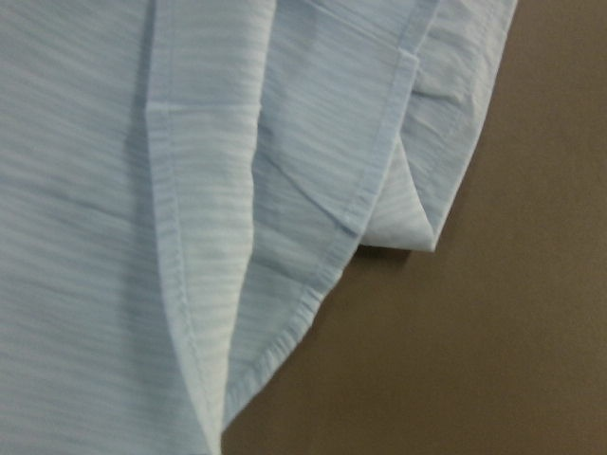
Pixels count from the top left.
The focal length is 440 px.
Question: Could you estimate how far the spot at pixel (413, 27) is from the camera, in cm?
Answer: 19.0 cm

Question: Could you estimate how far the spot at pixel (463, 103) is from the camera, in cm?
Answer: 19.4 cm

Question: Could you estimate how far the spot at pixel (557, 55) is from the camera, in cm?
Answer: 21.0 cm

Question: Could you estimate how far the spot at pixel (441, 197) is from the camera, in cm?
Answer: 19.0 cm

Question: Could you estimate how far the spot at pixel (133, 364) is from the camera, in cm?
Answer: 16.7 cm

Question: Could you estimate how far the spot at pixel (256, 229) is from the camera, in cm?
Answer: 17.4 cm

